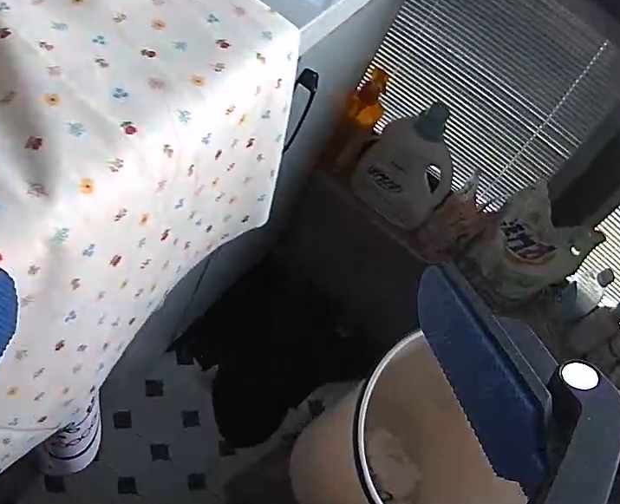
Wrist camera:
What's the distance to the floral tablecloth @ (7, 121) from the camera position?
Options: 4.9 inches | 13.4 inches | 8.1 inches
8.1 inches

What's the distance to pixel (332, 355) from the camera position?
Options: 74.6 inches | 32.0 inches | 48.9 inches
48.9 inches

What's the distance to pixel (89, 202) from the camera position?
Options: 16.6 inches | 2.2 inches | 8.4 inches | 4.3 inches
8.4 inches

